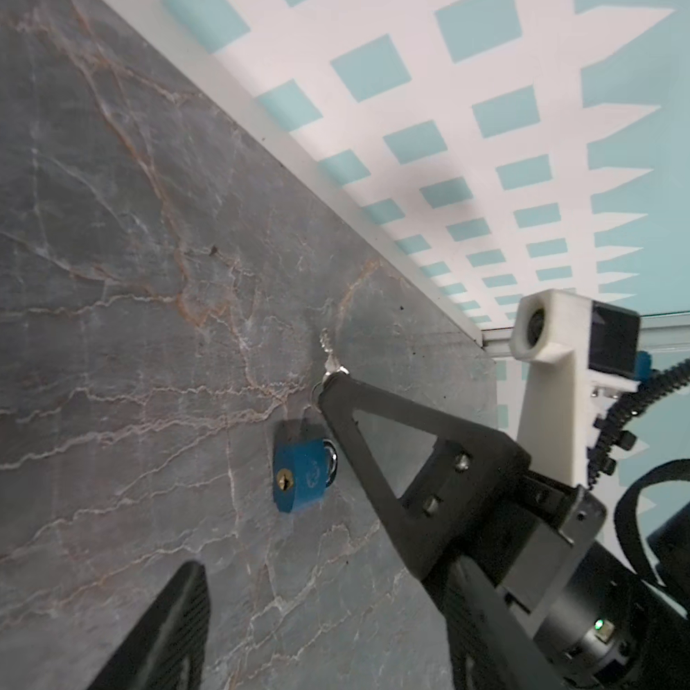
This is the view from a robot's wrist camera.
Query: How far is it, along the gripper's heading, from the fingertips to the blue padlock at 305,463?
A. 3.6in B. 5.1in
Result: A.
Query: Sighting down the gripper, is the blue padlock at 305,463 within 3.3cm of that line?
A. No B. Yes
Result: A.
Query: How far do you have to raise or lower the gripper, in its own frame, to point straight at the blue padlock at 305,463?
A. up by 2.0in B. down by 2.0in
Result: B.
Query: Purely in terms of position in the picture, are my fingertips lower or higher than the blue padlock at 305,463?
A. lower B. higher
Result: A.
